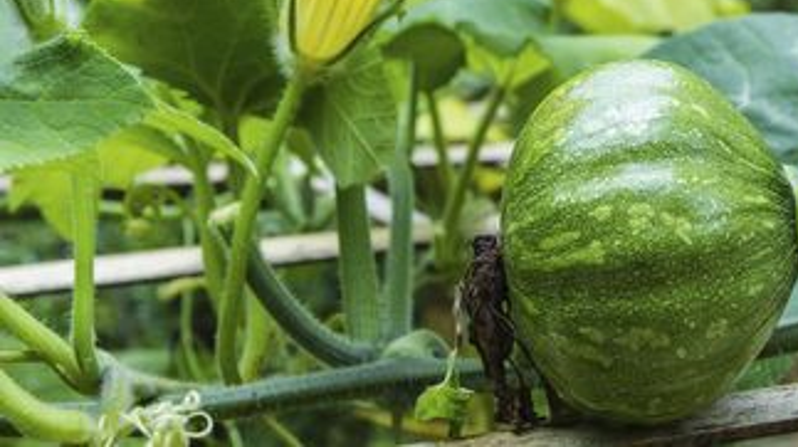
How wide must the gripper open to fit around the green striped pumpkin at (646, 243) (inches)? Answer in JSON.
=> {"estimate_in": 5.0}
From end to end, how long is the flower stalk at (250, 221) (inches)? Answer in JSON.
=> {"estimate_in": 4.9}
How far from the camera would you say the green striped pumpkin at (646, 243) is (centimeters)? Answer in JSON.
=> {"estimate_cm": 80.3}
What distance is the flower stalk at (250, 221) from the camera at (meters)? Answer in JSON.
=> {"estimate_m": 0.891}
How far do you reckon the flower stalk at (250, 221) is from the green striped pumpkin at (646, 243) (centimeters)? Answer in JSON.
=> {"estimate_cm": 17.3}
